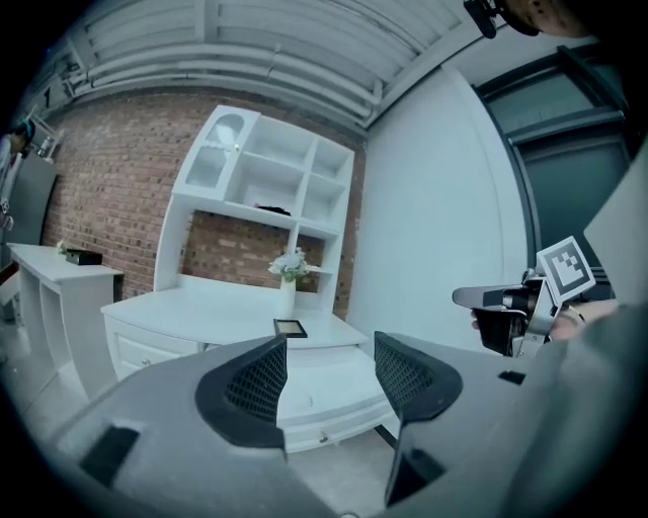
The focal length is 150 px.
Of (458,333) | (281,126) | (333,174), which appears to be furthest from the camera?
(333,174)

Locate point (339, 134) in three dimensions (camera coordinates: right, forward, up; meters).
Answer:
(0.124, 1.288, 1.263)

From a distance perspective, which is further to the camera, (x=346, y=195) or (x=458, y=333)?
(x=346, y=195)

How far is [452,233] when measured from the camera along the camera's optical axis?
610 millimetres

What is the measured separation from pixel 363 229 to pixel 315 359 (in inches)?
41.24

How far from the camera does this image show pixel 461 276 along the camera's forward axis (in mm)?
545

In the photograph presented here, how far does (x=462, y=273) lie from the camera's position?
0.54 meters

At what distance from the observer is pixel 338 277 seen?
1237mm

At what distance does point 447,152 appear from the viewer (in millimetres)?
632

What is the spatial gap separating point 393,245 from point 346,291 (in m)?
0.56

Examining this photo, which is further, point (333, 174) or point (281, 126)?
point (333, 174)

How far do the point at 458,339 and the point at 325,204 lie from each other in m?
1.16

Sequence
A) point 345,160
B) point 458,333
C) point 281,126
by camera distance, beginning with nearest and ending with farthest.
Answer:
point 458,333 < point 281,126 < point 345,160

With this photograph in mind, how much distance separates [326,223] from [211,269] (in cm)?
87.5

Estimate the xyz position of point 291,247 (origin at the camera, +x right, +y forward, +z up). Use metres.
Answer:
(-0.201, 0.831, 0.064)

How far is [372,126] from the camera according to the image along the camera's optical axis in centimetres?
137.6

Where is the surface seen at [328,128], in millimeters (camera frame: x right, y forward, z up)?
(11, 1239, 1283)

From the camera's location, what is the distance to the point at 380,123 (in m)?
1.25

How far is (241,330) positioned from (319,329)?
30.7cm

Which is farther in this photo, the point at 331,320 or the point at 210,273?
the point at 210,273

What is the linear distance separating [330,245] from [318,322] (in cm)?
51.9

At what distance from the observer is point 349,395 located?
392 millimetres

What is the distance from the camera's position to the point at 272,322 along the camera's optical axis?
0.59 m
